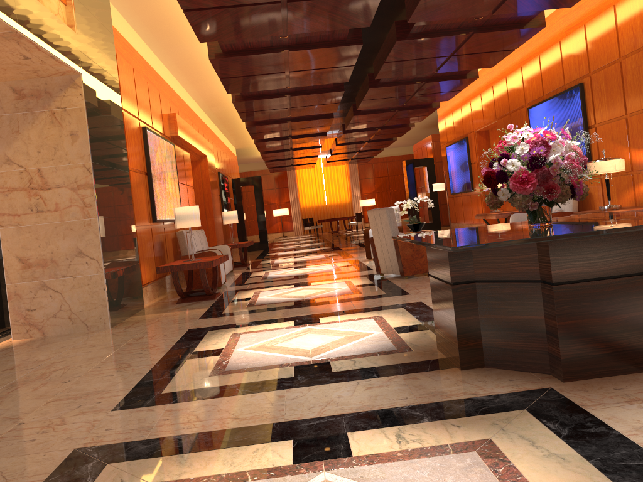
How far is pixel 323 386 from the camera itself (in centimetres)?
312

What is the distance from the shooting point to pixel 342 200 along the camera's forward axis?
30.4 metres

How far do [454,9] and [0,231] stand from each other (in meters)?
5.76

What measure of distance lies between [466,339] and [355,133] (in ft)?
45.7

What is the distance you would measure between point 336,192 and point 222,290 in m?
22.2

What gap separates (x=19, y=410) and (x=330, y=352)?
196 centimetres

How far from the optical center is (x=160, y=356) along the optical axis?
171 inches

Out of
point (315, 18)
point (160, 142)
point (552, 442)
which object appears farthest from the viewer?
point (160, 142)

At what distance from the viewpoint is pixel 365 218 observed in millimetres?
30500

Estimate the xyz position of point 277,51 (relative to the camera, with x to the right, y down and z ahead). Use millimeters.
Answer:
(-609, -2332, 7768)

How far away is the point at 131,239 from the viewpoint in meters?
7.03

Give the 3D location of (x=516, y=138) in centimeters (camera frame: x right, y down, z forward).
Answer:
(115, -47, 327)

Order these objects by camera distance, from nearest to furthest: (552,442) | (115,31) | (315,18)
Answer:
(552,442)
(315,18)
(115,31)

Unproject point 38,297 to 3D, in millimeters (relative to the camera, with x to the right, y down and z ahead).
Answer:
(-3004, 833, 5908)

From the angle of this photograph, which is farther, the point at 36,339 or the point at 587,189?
the point at 36,339

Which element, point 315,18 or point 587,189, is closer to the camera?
point 587,189

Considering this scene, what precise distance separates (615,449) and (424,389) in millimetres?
1023

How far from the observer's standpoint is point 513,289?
9.84 ft

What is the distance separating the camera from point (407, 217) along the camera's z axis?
30.6 meters

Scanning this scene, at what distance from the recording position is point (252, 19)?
6380 millimetres

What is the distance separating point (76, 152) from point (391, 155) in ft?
84.3

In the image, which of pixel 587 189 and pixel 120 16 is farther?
pixel 120 16

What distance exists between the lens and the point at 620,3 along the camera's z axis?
766cm
